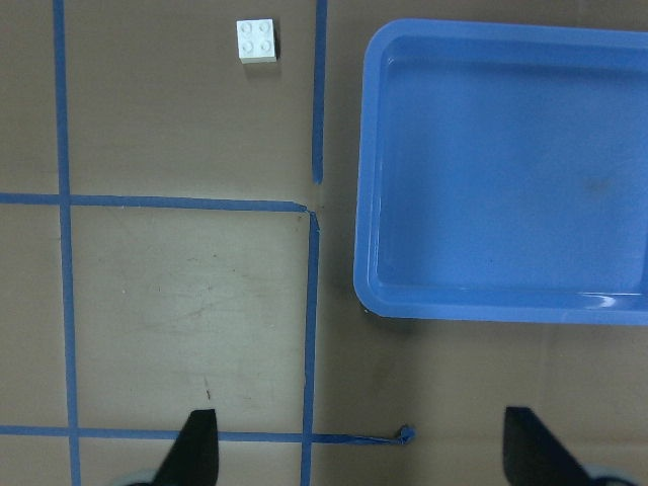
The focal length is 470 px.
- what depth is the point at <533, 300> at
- 457 millimeters.
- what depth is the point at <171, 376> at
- 481 millimeters.
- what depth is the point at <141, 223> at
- 460 millimeters.
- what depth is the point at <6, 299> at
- 468 millimeters.
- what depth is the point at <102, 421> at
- 486 millimeters.
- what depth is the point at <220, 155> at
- 453 millimeters.
